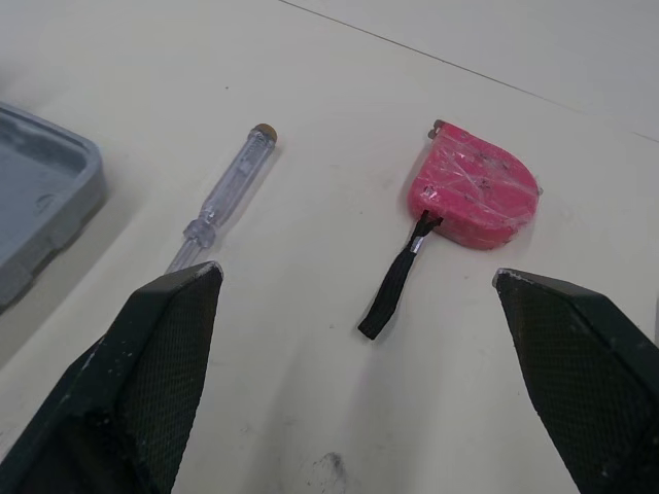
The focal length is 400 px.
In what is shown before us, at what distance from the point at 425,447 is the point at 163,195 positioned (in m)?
0.142

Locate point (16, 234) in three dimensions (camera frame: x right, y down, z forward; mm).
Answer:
(-117, -6, 149)

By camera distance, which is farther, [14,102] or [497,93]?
[497,93]

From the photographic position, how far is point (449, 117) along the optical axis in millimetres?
230

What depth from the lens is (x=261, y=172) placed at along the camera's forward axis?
7.38 inches

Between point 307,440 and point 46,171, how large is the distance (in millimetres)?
147

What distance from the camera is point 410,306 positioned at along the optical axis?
16.1 cm

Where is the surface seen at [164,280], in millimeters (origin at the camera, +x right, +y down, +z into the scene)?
(-34, 6, 83)

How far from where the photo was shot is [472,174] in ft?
0.611

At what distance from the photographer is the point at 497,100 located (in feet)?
0.809

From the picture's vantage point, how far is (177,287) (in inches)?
3.02

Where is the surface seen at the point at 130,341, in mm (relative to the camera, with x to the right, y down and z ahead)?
(-31, 14, 63)

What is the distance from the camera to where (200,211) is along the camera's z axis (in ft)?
0.558

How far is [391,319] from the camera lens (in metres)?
0.157

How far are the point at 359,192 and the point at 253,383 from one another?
98mm

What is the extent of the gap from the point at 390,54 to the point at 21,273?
231 millimetres

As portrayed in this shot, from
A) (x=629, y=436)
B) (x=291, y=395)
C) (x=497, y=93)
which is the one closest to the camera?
(x=629, y=436)

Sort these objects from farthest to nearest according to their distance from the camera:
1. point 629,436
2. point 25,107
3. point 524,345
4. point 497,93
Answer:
point 497,93, point 25,107, point 524,345, point 629,436

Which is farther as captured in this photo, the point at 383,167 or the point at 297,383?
the point at 383,167

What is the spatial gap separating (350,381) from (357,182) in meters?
0.094

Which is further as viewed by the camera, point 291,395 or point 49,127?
point 49,127

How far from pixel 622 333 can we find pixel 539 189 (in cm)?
15.3

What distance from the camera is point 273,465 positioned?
125mm
